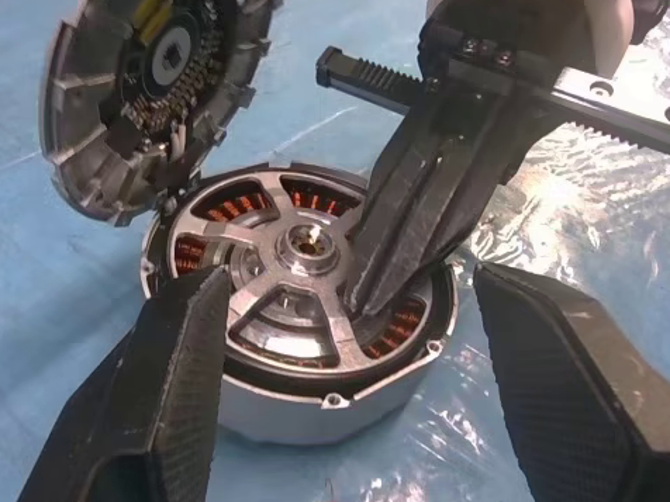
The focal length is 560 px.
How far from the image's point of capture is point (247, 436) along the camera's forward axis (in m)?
0.15

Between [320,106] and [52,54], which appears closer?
[52,54]

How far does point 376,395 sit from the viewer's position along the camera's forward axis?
0.14m

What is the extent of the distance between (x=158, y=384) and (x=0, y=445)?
0.350 feet

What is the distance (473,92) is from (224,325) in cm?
9.8

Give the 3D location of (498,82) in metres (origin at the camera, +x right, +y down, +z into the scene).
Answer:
(0.044, -0.045, 0.150)

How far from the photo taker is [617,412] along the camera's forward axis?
6.6cm

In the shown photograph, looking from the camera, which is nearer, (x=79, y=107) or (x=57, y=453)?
(x=57, y=453)

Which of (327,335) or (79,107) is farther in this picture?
(327,335)

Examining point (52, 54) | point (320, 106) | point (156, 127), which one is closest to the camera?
point (52, 54)

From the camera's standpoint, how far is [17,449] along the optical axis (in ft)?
0.47

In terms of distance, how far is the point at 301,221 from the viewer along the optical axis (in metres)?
0.17

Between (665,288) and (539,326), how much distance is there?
0.20m

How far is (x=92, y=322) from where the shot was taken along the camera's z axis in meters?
0.17

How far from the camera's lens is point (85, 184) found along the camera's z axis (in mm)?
122

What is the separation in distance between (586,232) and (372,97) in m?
0.13

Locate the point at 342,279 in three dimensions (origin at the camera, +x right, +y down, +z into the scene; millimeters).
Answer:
(2, 8, 156)

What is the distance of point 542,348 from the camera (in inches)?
3.15

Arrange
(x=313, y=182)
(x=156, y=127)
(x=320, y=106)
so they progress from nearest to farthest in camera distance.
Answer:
(x=156, y=127)
(x=313, y=182)
(x=320, y=106)

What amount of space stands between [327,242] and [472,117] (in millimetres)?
53

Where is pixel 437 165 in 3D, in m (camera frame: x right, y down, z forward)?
(0.027, -0.023, 0.151)

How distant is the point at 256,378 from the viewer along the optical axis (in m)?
0.14

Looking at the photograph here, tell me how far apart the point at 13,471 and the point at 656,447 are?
14.4 cm
